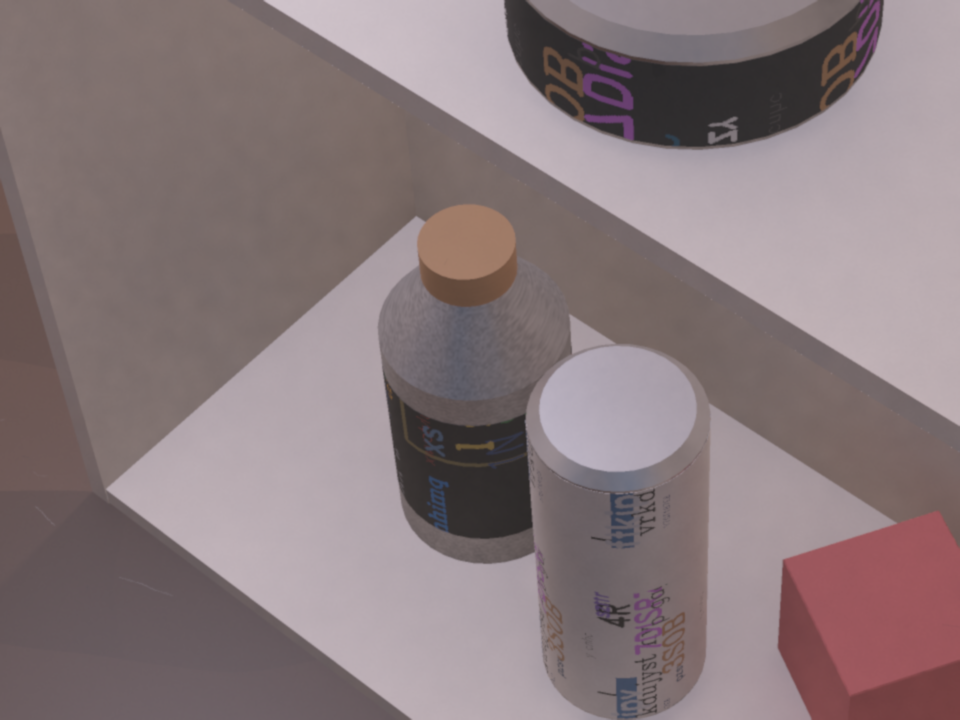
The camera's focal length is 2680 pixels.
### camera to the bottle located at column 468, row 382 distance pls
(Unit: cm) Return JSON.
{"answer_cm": 82.4}

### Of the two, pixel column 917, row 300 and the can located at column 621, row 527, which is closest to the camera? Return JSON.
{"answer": "pixel column 917, row 300"}

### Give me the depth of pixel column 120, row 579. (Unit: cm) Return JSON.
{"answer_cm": 91.1}

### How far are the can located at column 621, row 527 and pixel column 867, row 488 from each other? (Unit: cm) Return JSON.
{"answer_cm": 15.7}

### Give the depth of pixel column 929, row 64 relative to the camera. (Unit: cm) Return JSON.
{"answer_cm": 59.9}

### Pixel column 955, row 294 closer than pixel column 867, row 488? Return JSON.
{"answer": true}

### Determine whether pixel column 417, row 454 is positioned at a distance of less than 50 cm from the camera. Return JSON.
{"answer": false}

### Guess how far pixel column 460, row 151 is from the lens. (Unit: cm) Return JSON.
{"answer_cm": 94.0}

